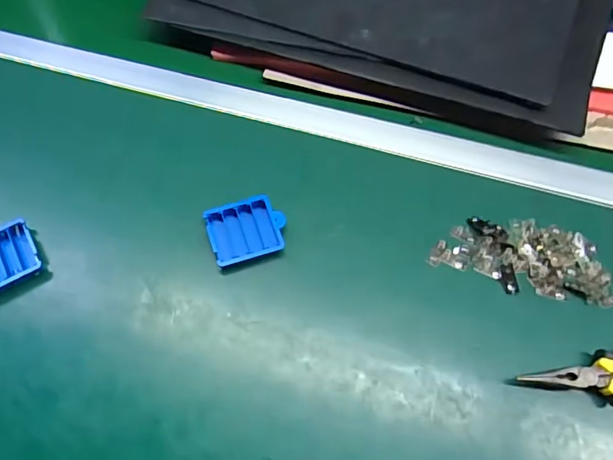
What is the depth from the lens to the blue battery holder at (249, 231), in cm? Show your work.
Opposite edges: (209, 241), (285, 217)
Actual span parallel to the image plane: about 8.3 cm
Span in the image = sqrt((285 - 209)^2 + (241 - 217)^2) = 80 px
Focal length: about 490 px
Depth = focal length * actual span / span in the image = 490 * 8.3 / 80 = 50.8 cm
